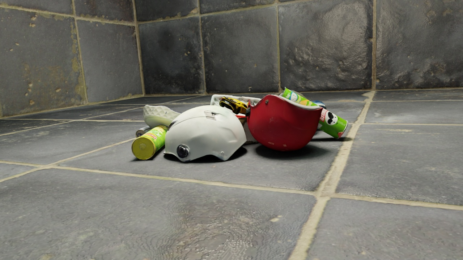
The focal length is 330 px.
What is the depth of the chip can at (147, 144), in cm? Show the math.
Edges: (135, 156), (165, 126)
Real span parallel to the image plane ≈ 14.0 cm
Apparent span = √((165 − 135)² + (156 − 126)²) = 42 px
Depth = focal length × real span / apparent span = 330 × 14.0 / 42 = 110.0 cm
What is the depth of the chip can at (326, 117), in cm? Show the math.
Edges: (283, 90), (343, 133)
Real span parallel to the image plane ≈ 24.4 cm
Apparent span = √((343 − 283)² + (133 − 90)²) = 74 px
Depth = focal length × real span / apparent span = 330 × 24.4 / 74 = 108.8 cm
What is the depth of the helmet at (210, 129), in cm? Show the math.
Edges: (165, 137), (246, 137)
Real span parallel to the image plane ≈ 24.8 cm
Apparent span = 246 − 165 = 81 px
Depth = focal length × real span / apparent span = 330 × 24.8 / 81 = 101.0 cm
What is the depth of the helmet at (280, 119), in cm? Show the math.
Edges: (247, 116), (314, 134)
Real span parallel to the image plane ≈ 20.7 cm
Apparent span = √((314 − 247)² + (134 − 116)²) = 69 px
Depth = focal length × real span / apparent span = 330 × 20.7 / 69 = 99.0 cm
